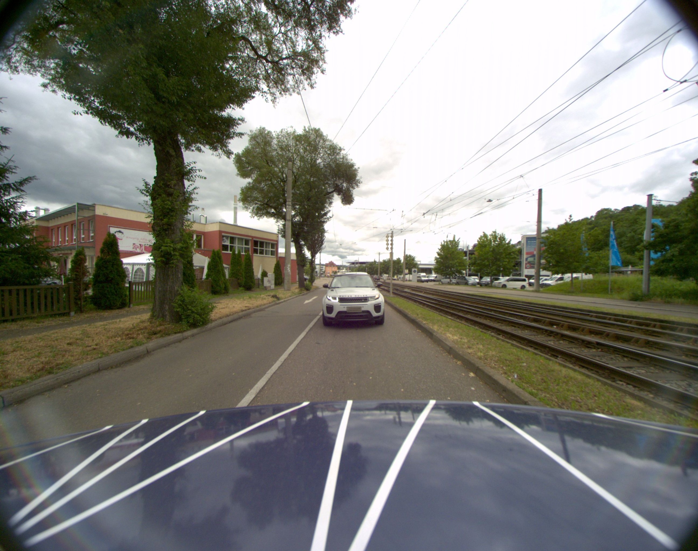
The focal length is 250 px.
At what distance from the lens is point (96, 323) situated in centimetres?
812

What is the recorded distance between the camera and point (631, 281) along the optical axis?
23.6m

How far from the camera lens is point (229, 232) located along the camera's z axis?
27087mm

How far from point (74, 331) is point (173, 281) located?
3.51m

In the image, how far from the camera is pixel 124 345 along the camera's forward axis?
516cm

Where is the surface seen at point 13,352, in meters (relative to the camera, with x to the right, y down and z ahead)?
(-6.37, 1.40, 4.63)

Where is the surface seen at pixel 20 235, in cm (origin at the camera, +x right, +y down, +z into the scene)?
(-1001, -129, 745)

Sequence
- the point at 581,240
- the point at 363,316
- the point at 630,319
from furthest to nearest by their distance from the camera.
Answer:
the point at 581,240, the point at 630,319, the point at 363,316

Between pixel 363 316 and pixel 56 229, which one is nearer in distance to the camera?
pixel 363 316

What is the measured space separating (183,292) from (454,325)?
8335 mm

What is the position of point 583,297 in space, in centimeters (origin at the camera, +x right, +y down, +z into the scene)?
(2069, 173, 2180)

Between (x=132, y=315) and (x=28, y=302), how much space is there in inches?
102

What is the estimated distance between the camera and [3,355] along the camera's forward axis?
14.7 ft

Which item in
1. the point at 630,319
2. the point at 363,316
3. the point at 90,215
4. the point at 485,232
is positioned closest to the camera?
the point at 363,316

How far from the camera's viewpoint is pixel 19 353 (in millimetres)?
4541

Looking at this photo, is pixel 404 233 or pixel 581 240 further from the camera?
pixel 581 240

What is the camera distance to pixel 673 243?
1646 cm

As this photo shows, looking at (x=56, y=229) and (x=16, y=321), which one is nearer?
(x=16, y=321)

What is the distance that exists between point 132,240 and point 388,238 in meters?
22.4

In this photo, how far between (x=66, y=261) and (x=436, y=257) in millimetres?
50416

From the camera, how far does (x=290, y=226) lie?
20.2 meters

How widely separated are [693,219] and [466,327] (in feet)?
55.4

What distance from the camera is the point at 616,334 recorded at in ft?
26.3
